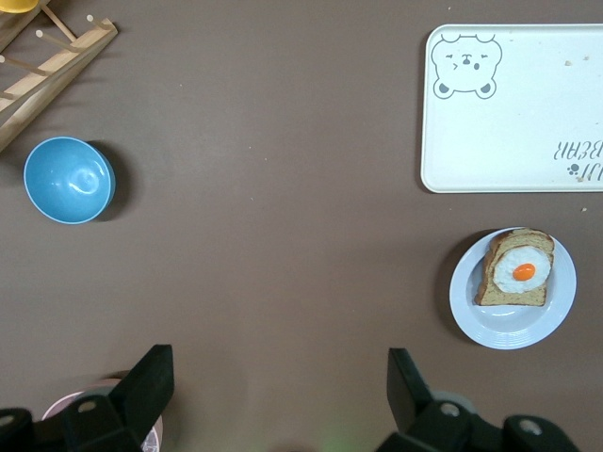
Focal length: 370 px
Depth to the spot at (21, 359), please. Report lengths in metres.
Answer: In this image, the depth of the spot at (21, 359) is roughly 0.666 m.
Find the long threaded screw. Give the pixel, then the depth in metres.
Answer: I don't see the long threaded screw anywhere in the frame.
